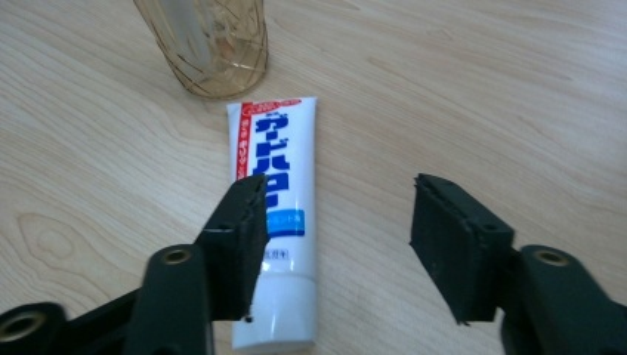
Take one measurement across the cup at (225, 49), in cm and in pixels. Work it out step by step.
Physical size ≈ 6.7 cm
Edges: (161, 49), (266, 49)
Size in pixels = 266 − 161 = 105 px
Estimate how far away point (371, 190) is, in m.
0.195
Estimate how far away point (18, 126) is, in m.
0.221
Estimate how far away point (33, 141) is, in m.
0.215
